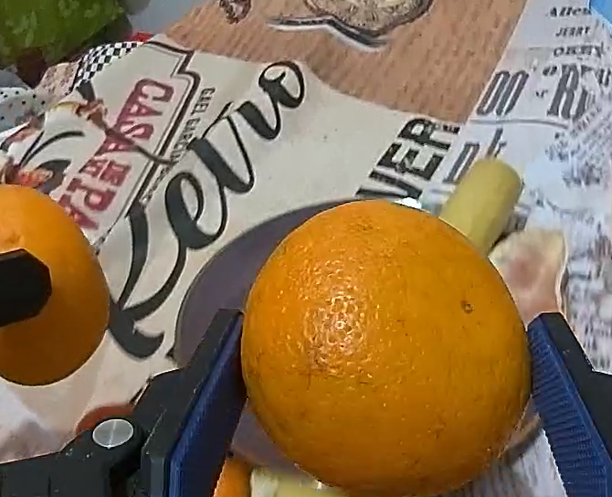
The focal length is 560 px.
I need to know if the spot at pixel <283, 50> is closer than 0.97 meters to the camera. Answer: yes
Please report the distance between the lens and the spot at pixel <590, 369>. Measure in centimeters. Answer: about 8.8 centimeters
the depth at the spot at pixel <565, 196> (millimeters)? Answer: about 323 millimeters
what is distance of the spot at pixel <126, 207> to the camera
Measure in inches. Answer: about 16.1 inches
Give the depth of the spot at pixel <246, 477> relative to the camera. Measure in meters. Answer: about 0.226 meters
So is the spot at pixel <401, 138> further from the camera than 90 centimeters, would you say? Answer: no
